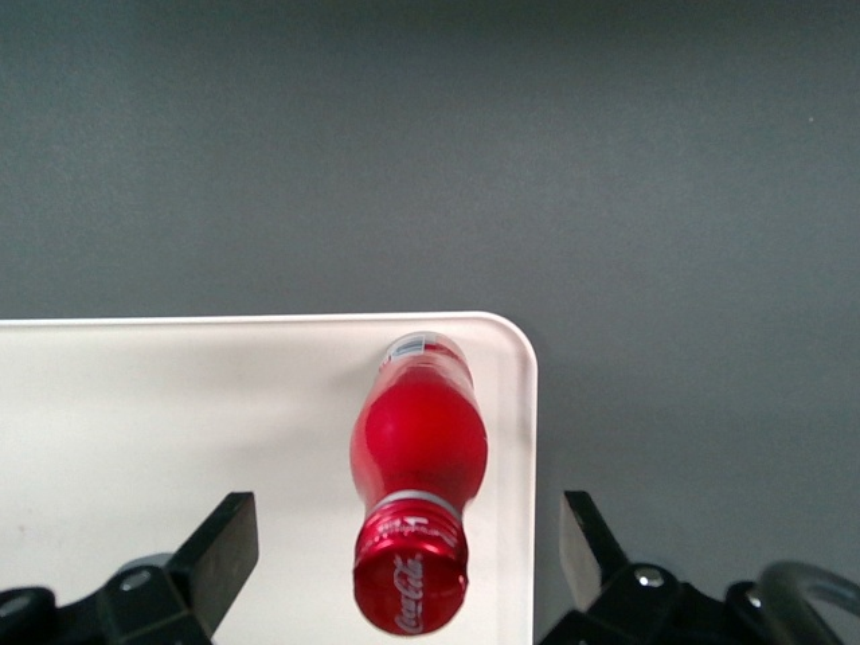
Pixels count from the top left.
- shift to point the fingers at the bottle at x=418, y=464 (cm; positive means right and up): (+0.5, +1.3)
- claw tip to the tray at x=163, y=418 distance (cm): 20.2
